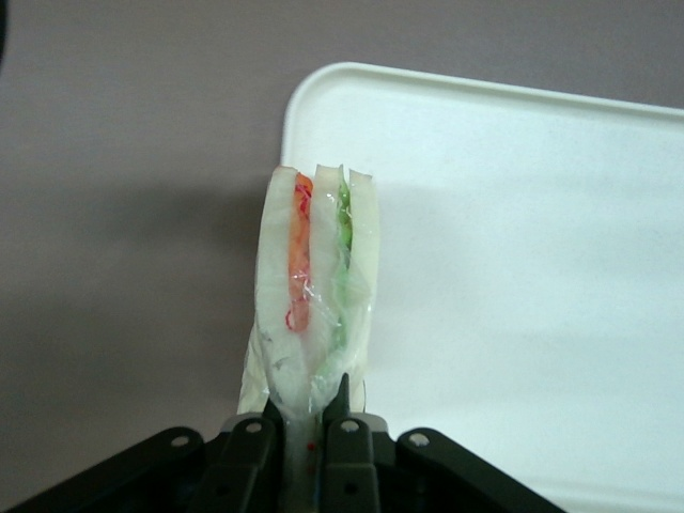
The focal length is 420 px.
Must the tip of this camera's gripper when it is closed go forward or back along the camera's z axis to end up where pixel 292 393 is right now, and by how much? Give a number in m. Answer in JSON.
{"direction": "back", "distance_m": 0.039}

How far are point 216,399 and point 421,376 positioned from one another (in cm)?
13.9

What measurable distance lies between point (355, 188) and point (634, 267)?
20.8 cm

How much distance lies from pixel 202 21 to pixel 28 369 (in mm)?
248

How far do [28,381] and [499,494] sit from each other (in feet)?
1.017

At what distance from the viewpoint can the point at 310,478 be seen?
115 mm

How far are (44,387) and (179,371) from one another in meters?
0.093

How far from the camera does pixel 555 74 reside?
0.779 ft

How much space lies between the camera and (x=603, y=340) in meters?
0.271

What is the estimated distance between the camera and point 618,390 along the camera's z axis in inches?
10.98

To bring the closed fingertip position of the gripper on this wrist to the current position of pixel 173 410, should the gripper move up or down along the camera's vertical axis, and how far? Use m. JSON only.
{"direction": "down", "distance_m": 0.049}

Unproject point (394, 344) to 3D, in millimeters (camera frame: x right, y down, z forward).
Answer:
(33, 54, 270)

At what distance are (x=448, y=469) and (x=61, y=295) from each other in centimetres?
26.5

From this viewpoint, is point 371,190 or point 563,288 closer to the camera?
point 371,190

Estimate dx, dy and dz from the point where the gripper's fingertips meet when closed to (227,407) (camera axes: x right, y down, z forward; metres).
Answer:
(-0.068, 0.046, 0.117)

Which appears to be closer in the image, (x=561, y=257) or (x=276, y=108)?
(x=276, y=108)

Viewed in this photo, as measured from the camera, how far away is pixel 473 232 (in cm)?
25.4

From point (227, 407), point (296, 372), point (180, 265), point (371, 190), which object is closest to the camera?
point (296, 372)

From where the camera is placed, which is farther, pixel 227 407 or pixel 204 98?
pixel 227 407

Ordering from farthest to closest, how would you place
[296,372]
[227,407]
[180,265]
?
[227,407], [180,265], [296,372]

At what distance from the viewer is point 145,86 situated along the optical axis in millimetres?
235

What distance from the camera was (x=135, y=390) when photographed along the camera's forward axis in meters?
0.277

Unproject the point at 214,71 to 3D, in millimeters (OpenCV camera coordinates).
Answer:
(-74, -108, 234)

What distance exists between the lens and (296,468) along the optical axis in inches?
4.57

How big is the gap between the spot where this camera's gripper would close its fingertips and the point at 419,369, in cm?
12.8

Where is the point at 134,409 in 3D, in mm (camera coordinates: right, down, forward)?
(-144, 101, 281)

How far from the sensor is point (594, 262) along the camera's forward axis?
0.853 feet
